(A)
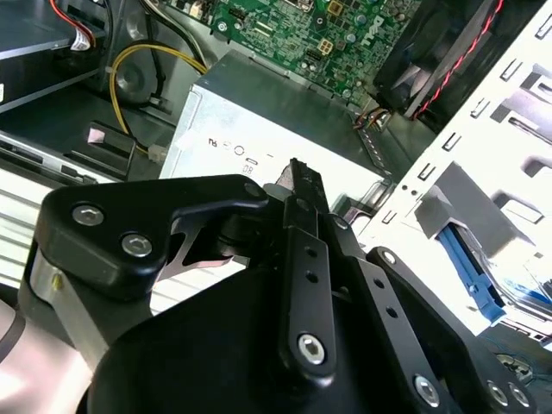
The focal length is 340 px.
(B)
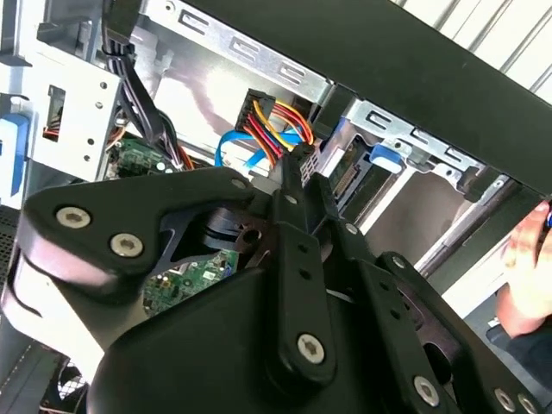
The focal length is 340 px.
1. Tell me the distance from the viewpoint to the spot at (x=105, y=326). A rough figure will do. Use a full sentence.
Seen from the camera, the spot at (x=105, y=326) lies at a depth of 0.07 meters.
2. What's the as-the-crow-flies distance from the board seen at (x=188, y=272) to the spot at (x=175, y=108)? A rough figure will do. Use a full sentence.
The board seen at (x=188, y=272) and the spot at (x=175, y=108) sit about 0.19 meters from each other.
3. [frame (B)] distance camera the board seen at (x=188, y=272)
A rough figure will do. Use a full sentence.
The depth of the board seen at (x=188, y=272) is 0.41 meters.
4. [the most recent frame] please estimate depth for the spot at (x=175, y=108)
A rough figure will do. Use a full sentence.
The spot at (x=175, y=108) sits 0.32 meters from the camera.
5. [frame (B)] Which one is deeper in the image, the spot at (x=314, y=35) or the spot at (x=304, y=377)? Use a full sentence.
Out of the spot at (x=304, y=377) and the spot at (x=314, y=35), the one further from the camera is the spot at (x=314, y=35).
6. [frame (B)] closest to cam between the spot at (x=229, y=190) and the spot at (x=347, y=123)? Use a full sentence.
Between the spot at (x=229, y=190) and the spot at (x=347, y=123), the one more in the foreground is the spot at (x=229, y=190).
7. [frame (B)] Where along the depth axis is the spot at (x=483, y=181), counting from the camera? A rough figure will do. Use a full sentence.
The spot at (x=483, y=181) appears at a camera distance of 0.18 meters.
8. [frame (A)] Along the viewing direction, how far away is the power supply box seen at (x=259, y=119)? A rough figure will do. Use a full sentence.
Along the camera's viewing axis, the power supply box seen at (x=259, y=119) is 0.21 meters out.
